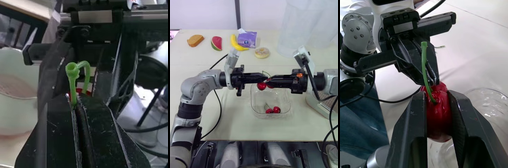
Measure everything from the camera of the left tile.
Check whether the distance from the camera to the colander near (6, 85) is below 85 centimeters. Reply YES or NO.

YES

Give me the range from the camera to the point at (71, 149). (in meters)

Somewhere near 0.064 meters.

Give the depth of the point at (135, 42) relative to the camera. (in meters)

I'd estimate 0.145 meters.

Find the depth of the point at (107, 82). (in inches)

Approximately 4.6 inches.

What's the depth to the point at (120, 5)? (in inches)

I'd say 5.7 inches.

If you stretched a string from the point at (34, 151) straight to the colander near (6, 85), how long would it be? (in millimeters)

411 millimeters

